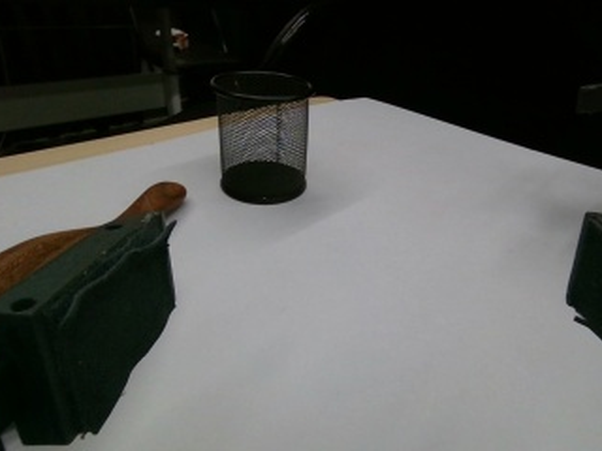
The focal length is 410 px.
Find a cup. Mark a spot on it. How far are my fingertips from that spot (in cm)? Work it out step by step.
Where the fingertips would meet: at (380, 232), depth ≈ 11.2 cm
Cup: at (262, 98), depth ≈ 32.0 cm
Forward = object depth - fingertip depth = 32.0 - 11.2 = 20.8 cm
Right of the fingertips ≈ -7.4 cm
Down from the fingertips ≈ -10.2 cm
Total distance = sqrt(forward^2 + right^2 + down^2) = sqrt(20.8^2 + (-7.4)^2 + (-10.2)^2) = 24.3 cm
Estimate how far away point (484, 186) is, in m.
0.456
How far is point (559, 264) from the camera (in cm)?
34.2
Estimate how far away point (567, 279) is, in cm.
32.5
